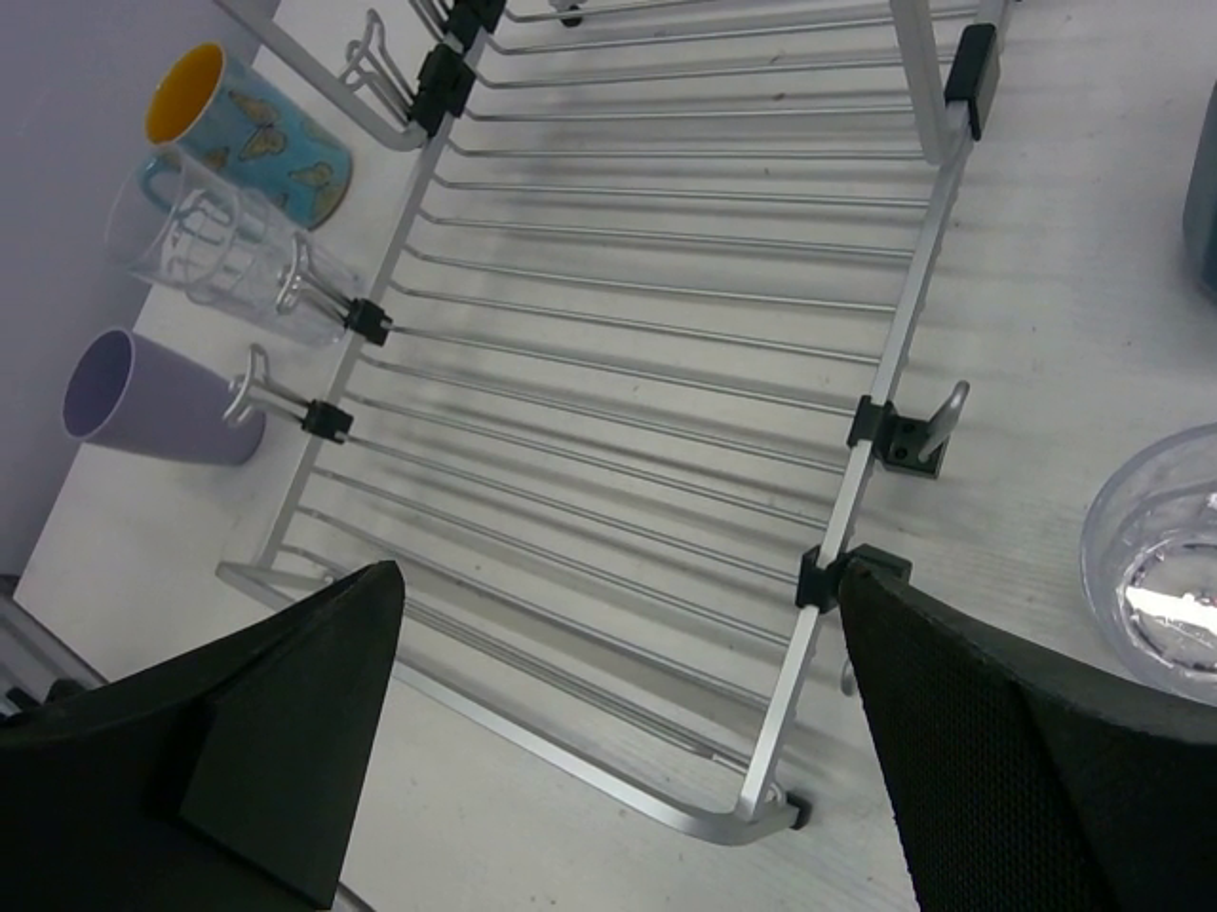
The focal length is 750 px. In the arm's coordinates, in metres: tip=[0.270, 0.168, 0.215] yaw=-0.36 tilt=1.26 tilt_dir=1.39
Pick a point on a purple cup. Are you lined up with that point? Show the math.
Purple cup: pixel (137, 398)
Going straight down, the gripper lands at: (800, 629)
Error right in the picture ≈ -0.396 m
Error up in the picture ≈ 0.159 m
Picture right, in the arm's axes = (cos(yaw), sin(yaw)) = (cos(-0.36), sin(-0.36)) = (0.936, -0.352)
Picture up, in the arm's axes = (-sin(yaw), cos(yaw)) = (0.352, 0.936)
Move = error right × picture right + error up × picture up = -0.396 × (0.936, -0.352) + 0.159 × (0.352, 0.936) = (-0.315, 0.288) m
New position = tip + move = (0.270, 0.168) + (-0.315, 0.288) = (-0.045, 0.456) m
Distance to move = √((-0.315)² + 0.288²) = 0.427 m
Lined up (within 0.02 m)? 0.427 ≥ 0.02, so no
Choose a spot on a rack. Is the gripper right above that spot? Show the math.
Rack: pixel (653, 284)
Going straight down, the gripper lands at: (800, 629)
Error right in the picture ≈ -0.086 m
Error up in the picture ≈ 0.201 m
Picture right, in the arm's axes = (cos(yaw), sin(yaw)) = (cos(-0.36), sin(-0.36)) = (0.936, -0.352)
Picture up, in the arm's axes = (-sin(yaw), cos(yaw)) = (0.352, 0.936)
Move = error right × picture right + error up × picture up = -0.086 × (0.936, -0.352) + 0.201 × (0.352, 0.936) = (-0.010, 0.218) m
New position = tip + move = (0.270, 0.168) + (-0.010, 0.218) = (0.260, 0.386) m
Distance to move = √((-0.010)² + 0.218²) = 0.218 m
Lined up (within 0.02 m)? 0.218 ≥ 0.02, so no
